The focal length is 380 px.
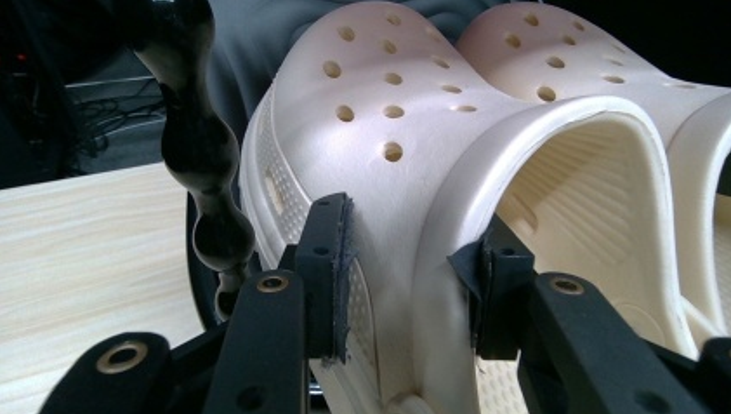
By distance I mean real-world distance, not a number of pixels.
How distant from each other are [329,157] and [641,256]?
0.115 metres

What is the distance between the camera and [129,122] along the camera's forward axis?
182.8cm

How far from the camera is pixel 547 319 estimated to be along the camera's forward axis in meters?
0.066

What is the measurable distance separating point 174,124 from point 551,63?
165 millimetres

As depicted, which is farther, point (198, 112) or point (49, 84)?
point (49, 84)

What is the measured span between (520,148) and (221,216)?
7.4 centimetres

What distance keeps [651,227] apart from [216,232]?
0.452 ft

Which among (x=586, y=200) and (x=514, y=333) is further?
(x=586, y=200)

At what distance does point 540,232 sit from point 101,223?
37.8 cm

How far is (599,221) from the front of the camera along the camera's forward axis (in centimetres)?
14.6

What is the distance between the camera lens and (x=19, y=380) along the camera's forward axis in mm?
244

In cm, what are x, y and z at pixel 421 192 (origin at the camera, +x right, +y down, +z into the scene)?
(1.4, -0.4, 9.7)

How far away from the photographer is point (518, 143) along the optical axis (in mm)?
89

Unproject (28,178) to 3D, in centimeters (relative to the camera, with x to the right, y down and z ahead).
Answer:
(-118.6, -10.1, 131.9)

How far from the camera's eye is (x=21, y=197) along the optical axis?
379 mm

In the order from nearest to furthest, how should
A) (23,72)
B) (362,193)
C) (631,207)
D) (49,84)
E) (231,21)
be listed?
(362,193), (631,207), (231,21), (49,84), (23,72)

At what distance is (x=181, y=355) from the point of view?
64 mm

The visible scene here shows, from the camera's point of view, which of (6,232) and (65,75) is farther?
(65,75)

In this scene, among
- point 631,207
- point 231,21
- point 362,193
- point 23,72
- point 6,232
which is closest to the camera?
point 362,193

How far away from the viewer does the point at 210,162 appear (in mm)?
84

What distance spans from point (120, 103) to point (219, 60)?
6.894 feet

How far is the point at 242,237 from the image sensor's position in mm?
89

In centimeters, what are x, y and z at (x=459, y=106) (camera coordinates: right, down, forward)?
(3.3, -3.6, 13.4)
